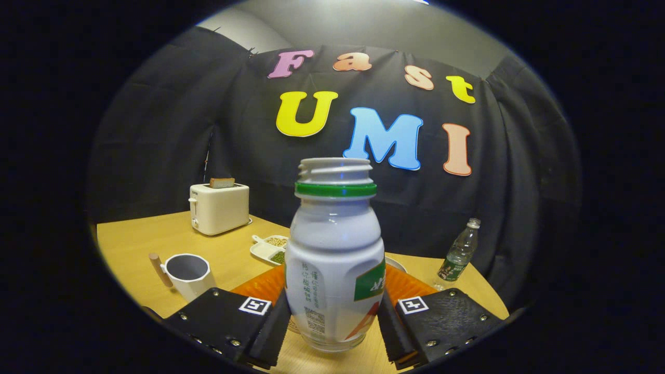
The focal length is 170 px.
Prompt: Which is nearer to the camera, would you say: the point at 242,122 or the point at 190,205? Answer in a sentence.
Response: The point at 190,205 is closest.

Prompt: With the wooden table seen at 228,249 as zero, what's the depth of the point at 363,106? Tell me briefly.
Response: About 34.0 centimeters further away.

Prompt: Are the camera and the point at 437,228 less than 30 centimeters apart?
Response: No

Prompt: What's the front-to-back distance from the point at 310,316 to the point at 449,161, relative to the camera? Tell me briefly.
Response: 58.8 centimeters.

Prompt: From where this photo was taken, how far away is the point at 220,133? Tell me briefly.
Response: Maybe 87.8 centimeters.

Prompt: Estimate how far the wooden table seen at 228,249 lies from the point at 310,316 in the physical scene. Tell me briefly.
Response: 43.5 centimeters

